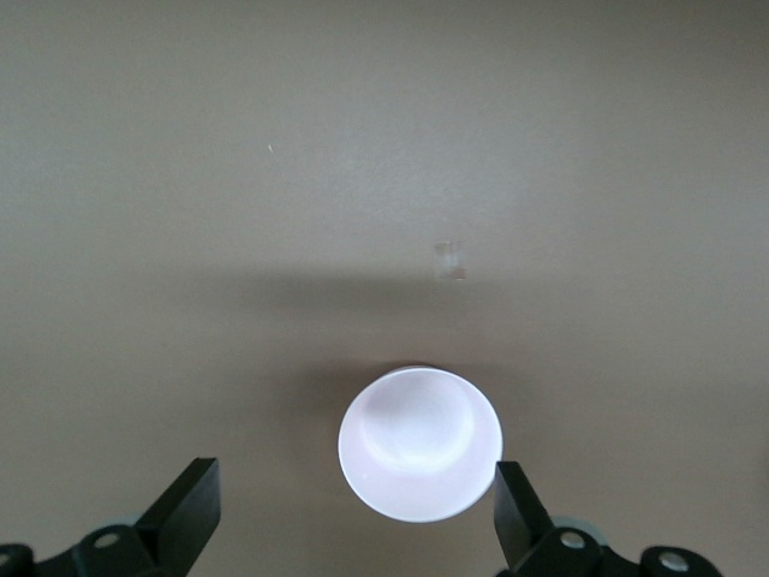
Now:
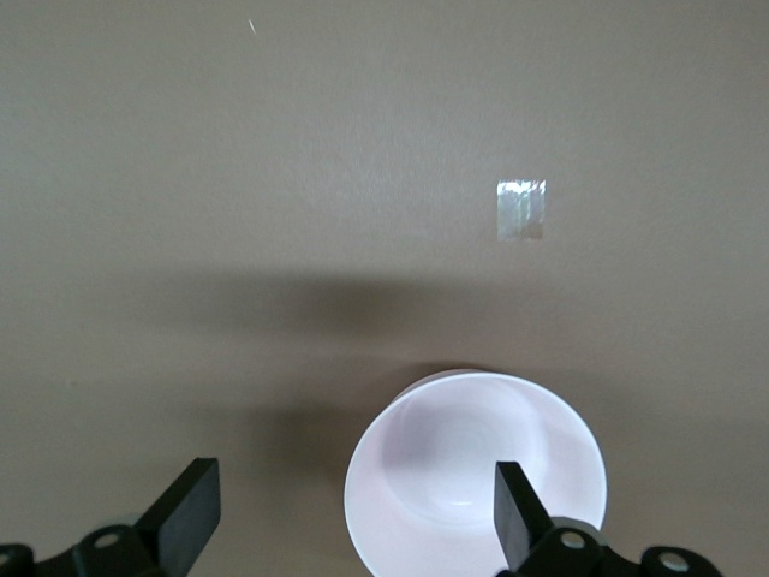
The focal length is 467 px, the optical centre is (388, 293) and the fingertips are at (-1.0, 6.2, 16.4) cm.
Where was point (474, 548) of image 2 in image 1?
[425, 485]
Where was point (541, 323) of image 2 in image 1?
[468, 335]
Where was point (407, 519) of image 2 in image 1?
[381, 465]
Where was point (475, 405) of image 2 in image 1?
[426, 389]
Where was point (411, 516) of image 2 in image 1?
[383, 463]
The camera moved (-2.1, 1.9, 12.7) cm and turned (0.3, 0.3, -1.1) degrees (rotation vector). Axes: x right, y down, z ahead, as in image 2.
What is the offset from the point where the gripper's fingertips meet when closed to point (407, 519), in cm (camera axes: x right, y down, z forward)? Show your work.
Match in image 1: (381, 465)
Lens distortion: small
Without the rotation = (381, 465) rotated by (-0.3, -0.3, 1.1) degrees = (375, 468)
Shift in y = 468 - 519 = -51 px
Pixels from centre = 468 - 293 = 175 px
Depth = (focal length · move down - pixels from centre · move ahead) / shift = (467 · 1.9 - 175 · 12.7) / (-51) = (887.3 - 2222.5) / (-51) = -1335.2 / (-51) = 26.2 cm
Right of the camera = (x - centre x) · depth / focal length = (407 - 388) · 26.2 / 467 = 1.1 cm
Down from the camera = (y - centre y) · depth / focal length = (519 - 293) · 26.2 / 467 = 12.7 cm
Offset = (right, down, depth) - fingertips = (1.1, 12.7, 26.2) - (-1.0, 6.2, 16.4) = (2.1, 6.5, 9.8) cm
Is that point where the fingertips would close? no
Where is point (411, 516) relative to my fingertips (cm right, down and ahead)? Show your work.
Match in image 1: (383, 463)
Lens distortion: small
Without the rotation = (383, 463) rotated by (-0.3, -0.3, 1.1) degrees = (377, 466)
Shift in y = 466 - 516 = -50 px
Pixels from centre = 466 - 293 = 173 px
Depth = (focal length · move down - pixels from centre · move ahead) / shift = (467 · 1.9 - 173 · 12.7) / (-50) = (887.3 - 2197.1) / (-50) = -1309.8 / (-50) = 26.2 cm
Right of the camera = (x - centre x) · depth / focal length = (411 - 388) · 26.2 / 467 = 1.3 cm
Down from the camera = (y - centre y) · depth / focal length = (516 - 293) · 26.2 / 467 = 12.5 cm
Offset = (right, down, depth) - fingertips = (1.3, 12.5, 26.2) - (-1.0, 6.2, 16.4) = (2.3, 6.3, 9.8) cm
Is that point where the fingertips would close? no
